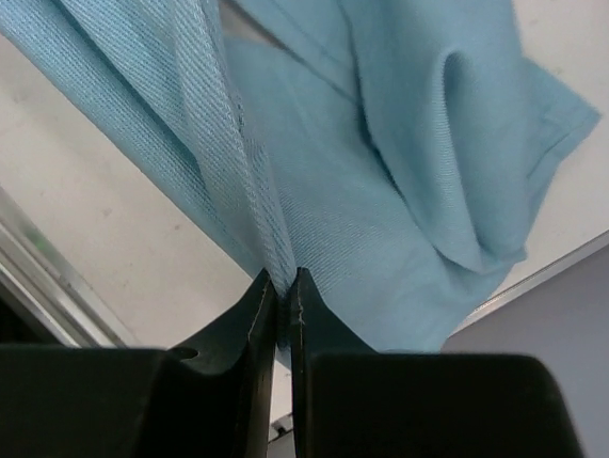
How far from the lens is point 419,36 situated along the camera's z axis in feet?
0.746

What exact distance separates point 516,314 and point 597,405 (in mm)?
82

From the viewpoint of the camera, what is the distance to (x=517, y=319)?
0.323 m

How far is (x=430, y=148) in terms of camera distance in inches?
9.53

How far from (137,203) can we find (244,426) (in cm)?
27.1

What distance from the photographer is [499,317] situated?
32.8 centimetres

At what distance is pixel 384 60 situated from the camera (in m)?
0.248

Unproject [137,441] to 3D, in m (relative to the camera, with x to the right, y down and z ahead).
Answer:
(-0.012, 0.015, 0.029)

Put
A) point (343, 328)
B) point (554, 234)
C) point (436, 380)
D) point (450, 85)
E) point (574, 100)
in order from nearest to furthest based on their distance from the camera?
1. point (436, 380)
2. point (343, 328)
3. point (450, 85)
4. point (574, 100)
5. point (554, 234)

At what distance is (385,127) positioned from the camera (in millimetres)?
262

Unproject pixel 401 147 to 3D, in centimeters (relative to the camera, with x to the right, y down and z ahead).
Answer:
(6.0, -5.0, 25.9)

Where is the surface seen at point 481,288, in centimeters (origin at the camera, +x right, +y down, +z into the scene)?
(12.7, 4.3, 29.9)

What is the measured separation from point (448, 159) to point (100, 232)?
244 mm

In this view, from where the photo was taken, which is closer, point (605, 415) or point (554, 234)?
point (605, 415)

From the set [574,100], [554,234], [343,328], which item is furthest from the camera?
[554,234]

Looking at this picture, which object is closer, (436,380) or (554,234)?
(436,380)

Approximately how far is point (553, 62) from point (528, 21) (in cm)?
3.2

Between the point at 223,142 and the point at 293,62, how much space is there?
0.154m

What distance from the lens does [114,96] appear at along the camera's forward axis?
13.7 cm

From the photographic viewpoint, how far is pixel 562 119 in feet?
0.894

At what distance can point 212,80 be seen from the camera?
0.425 ft

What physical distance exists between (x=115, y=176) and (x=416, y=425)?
0.302 m
